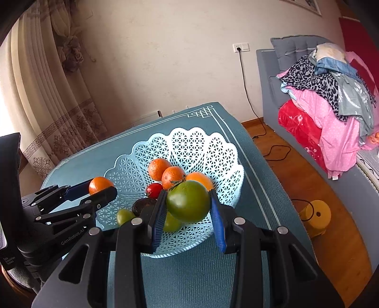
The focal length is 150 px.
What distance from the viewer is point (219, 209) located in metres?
0.088

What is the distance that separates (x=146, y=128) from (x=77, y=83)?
1.151 m

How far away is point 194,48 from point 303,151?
133.4 cm

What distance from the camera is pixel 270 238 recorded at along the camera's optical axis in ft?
0.208

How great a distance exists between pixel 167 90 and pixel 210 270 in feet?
4.528

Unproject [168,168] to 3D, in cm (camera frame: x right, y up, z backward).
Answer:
(-2.9, -1.7, -21.6)

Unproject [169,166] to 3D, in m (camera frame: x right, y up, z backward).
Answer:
(-0.032, -0.015, -0.238)

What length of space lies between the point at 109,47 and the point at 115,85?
39.7 centimetres

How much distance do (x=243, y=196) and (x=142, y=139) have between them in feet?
1.059

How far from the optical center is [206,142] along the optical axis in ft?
0.773

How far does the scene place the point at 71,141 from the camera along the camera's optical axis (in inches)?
29.80

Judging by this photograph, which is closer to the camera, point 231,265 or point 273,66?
point 231,265

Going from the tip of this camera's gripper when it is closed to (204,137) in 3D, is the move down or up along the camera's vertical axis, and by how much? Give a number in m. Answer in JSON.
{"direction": "up", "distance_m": 0.068}

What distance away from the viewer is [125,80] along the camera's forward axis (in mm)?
1134

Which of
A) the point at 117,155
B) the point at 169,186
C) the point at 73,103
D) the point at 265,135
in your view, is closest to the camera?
the point at 169,186

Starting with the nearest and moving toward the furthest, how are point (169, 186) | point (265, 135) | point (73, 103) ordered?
point (169, 186) < point (73, 103) < point (265, 135)

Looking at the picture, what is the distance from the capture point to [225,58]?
1.130 meters

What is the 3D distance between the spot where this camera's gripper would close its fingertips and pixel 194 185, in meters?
0.028

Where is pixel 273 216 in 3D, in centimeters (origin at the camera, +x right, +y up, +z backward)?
(11.1, -7.7, -15.4)

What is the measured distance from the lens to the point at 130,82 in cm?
115.7

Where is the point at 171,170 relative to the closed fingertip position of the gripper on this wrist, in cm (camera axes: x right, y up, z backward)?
(-2.6, 1.6, -8.0)

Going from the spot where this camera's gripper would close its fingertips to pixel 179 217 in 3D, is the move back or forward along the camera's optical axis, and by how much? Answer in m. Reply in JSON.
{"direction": "back", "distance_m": 0.026}

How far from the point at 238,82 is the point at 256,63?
310mm

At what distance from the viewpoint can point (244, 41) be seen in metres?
1.020

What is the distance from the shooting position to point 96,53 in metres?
0.896

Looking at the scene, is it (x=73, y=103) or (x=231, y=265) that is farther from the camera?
(x=73, y=103)

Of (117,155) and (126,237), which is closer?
(126,237)
